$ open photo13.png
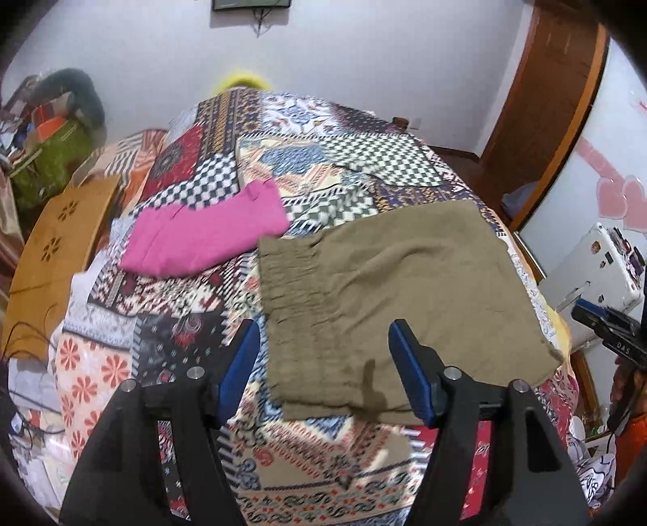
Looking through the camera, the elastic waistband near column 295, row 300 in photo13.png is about 0.206 metres away.
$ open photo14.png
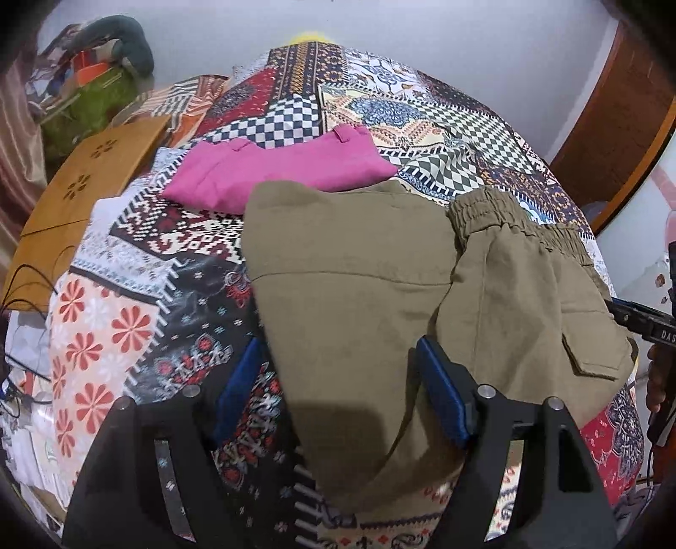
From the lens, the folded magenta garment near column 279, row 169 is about 0.268 metres away.
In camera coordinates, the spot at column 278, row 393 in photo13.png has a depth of 0.149 metres.
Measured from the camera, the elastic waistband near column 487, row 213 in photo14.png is 0.165 metres away.
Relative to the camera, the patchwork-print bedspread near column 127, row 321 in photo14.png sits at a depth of 0.157 metres.
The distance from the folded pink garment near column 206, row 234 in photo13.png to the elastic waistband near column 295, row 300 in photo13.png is 0.194 metres.
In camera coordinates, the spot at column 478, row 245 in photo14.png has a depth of 0.151 metres.
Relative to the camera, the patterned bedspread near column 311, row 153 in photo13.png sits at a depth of 0.434 metres.
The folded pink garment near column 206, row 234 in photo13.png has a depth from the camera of 0.320 metres.
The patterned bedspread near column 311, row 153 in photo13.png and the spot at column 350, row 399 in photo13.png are 0.410 metres apart.
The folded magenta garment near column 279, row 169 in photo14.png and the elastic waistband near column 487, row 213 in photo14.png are 0.215 metres apart.
